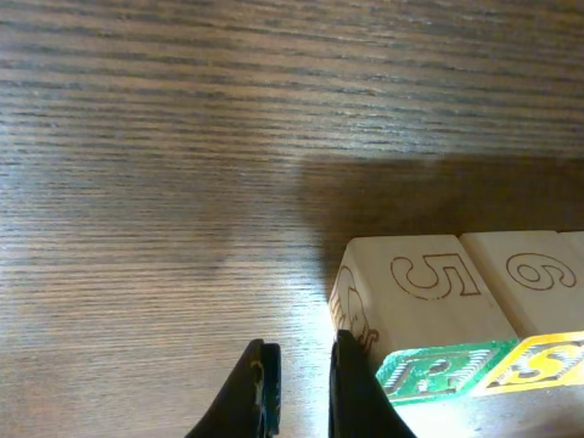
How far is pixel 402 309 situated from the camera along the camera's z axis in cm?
8.4

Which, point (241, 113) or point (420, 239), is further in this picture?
point (420, 239)

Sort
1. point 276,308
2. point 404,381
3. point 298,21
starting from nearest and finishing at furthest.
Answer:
point 298,21 → point 404,381 → point 276,308

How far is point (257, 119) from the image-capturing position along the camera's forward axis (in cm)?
7.2

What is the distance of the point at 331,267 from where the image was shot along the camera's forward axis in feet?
0.345

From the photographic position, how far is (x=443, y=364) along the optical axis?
83 millimetres

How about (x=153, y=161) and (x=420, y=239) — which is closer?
(x=153, y=161)

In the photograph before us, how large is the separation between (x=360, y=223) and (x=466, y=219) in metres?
0.028

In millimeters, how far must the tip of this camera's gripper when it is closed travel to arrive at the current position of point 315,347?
42

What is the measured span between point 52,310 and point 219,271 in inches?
1.72

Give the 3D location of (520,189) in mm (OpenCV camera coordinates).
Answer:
(56, -7, 96)

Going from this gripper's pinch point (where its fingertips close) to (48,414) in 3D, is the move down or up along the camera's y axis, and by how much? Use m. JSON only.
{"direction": "down", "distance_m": 0.035}

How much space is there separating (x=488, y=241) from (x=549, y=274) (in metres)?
0.015

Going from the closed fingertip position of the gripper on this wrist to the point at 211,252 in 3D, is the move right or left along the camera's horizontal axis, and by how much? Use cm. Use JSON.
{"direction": "left", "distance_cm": 1.8}

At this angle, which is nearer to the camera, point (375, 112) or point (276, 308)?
point (375, 112)

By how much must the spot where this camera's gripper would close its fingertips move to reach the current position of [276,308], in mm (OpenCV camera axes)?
(-3, -8, 19)

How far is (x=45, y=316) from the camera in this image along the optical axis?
0.330 ft

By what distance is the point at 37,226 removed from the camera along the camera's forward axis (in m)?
0.080

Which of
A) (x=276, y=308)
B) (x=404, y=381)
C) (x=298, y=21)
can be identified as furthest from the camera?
(x=276, y=308)

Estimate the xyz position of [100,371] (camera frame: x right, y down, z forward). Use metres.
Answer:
(-0.060, 0.048, 0.123)

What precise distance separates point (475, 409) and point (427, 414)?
29mm

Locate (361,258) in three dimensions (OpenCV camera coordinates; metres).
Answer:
(0.017, 0.009, 0.094)

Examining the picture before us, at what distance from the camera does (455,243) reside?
3.94 inches

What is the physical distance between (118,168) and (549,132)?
89 mm

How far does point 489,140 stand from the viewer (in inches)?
3.31

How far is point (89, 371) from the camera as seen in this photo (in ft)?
0.401

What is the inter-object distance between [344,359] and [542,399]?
197 mm
